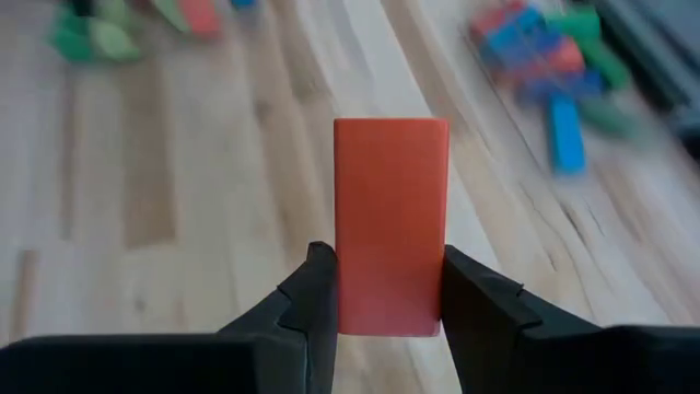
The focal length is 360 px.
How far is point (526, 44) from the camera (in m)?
0.361
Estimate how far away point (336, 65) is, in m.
0.393
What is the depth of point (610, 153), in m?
0.346
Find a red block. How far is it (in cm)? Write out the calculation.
Location: (392, 151)
Edge pixels: (391, 119), (391, 335)
Size in the image = 335 - 119 = 216 px
Real size ≈ 5.7 cm
Distance from the camera = focal length · real size / size in the image = 360 · 5.7 / 216 = 9.5 cm
